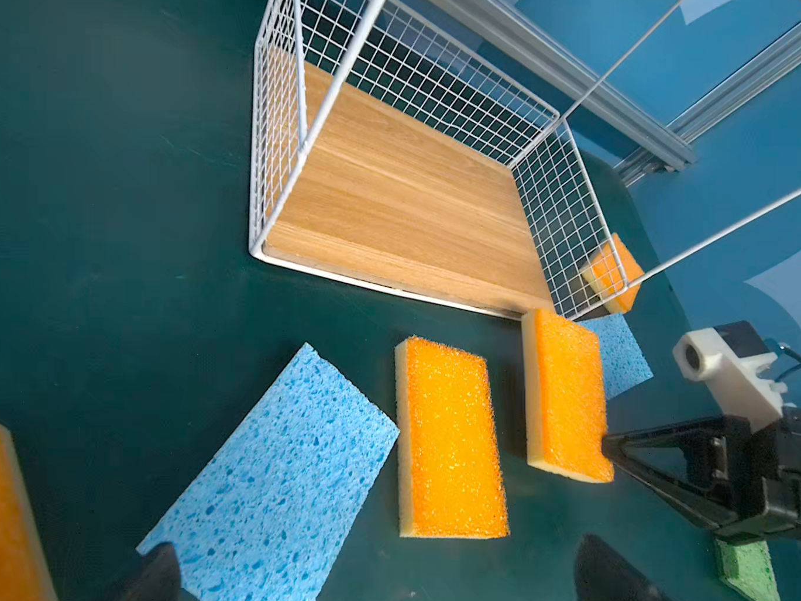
In the camera image, is it false that the orange sponge at column 566, row 408 isn't on the blue sponge at column 258, row 525's right?
Yes
If the blue sponge at column 258, row 525 gets towed away from the middle of the image, which side goes first, right or left?
Left
Is it true that the blue sponge at column 258, row 525 is closer to the camera than the orange sponge at column 566, row 408?
Yes
Starting from the middle of the photo, should the arm slide left or right to avoid the orange sponge at column 566, row 408?
Left
Pushing a blind up over this picture from the bottom, which disappears first: the blue sponge at column 258, row 525 or the orange sponge at column 566, row 408?
The blue sponge
Rebuilding this photo as paper cutout layers, should the blue sponge at column 258, row 525 be placed in front of the orange sponge at column 566, row 408?
Yes
